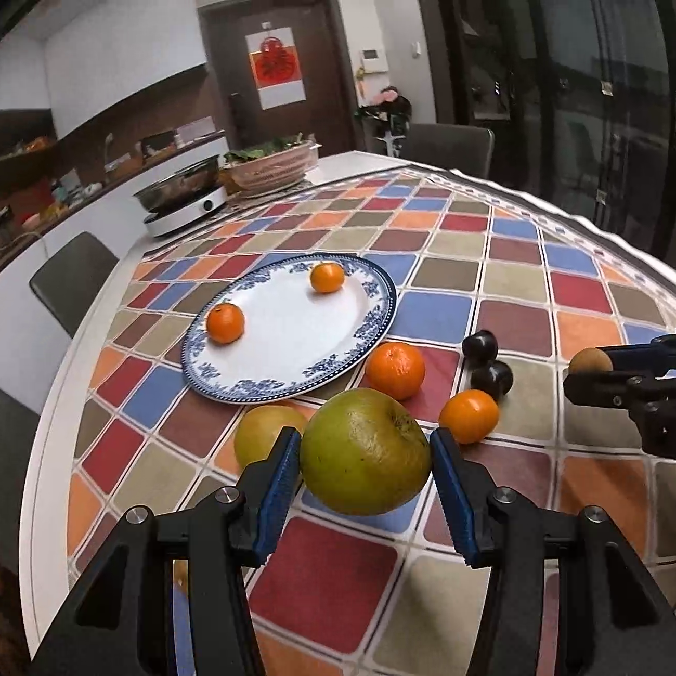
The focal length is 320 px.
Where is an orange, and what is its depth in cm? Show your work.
Position in the image: (395, 369)
Edges: (369, 355), (422, 381)
Apparent size = √((422 − 369)² + (381 − 355)²) = 59 px
Actual size ≈ 3.8 cm
Distance = focal length × actual size / apparent size = 320 × 3.8 / 59 = 20.6 cm
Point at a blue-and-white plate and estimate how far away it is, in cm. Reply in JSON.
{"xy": [303, 336], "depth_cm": 28.0}
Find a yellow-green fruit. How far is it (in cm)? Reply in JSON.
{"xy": [364, 454], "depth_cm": 9.6}
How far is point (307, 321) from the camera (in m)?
0.297
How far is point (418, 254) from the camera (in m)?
0.365
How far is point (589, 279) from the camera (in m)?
0.291
